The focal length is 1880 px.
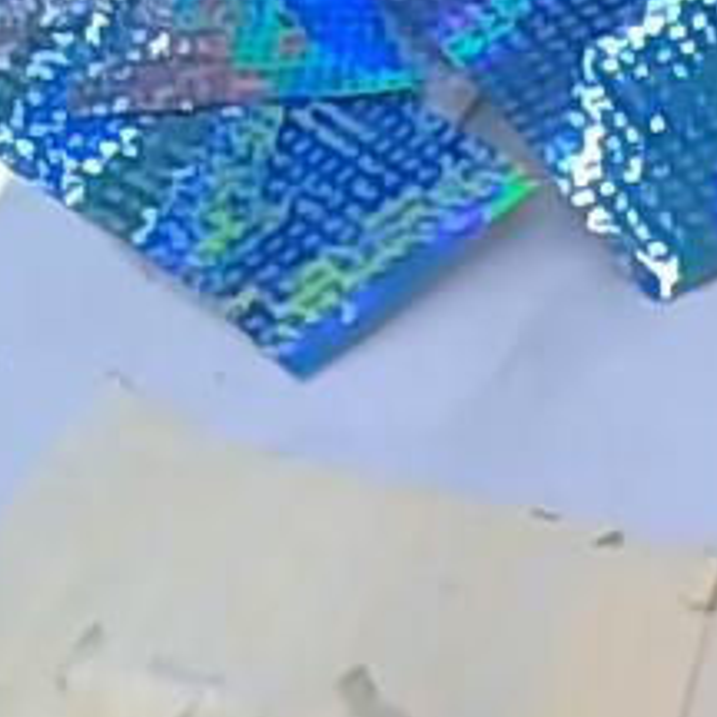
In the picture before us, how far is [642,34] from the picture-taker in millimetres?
280

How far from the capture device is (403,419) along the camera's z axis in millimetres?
246

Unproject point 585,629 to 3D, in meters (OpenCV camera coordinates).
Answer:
(0.026, 0.031, 0.217)

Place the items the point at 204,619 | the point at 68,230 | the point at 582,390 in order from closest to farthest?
the point at 204,619
the point at 582,390
the point at 68,230

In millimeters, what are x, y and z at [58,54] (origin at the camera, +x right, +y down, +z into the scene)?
(-49, -49, 305)

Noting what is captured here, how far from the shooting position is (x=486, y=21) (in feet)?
0.935

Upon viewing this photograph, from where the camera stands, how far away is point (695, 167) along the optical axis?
0.884 ft

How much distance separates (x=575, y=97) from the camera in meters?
0.275

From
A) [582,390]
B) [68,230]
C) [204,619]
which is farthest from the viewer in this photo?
[68,230]

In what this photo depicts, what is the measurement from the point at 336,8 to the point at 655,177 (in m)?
0.061

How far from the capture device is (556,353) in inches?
9.96

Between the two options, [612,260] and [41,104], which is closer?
[612,260]

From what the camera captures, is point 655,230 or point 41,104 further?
point 41,104

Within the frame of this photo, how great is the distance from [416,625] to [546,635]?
1.5 cm

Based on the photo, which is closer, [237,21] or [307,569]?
[307,569]

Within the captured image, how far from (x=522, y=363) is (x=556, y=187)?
0.030 m

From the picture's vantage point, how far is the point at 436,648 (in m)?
0.215

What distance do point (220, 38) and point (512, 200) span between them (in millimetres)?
61

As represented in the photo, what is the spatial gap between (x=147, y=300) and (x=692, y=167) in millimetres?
79

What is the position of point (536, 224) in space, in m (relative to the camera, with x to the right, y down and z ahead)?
(0.025, -0.019, 0.265)

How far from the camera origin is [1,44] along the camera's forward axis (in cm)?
30.9

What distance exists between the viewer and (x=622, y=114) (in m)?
0.273

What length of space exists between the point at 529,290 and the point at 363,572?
0.054m
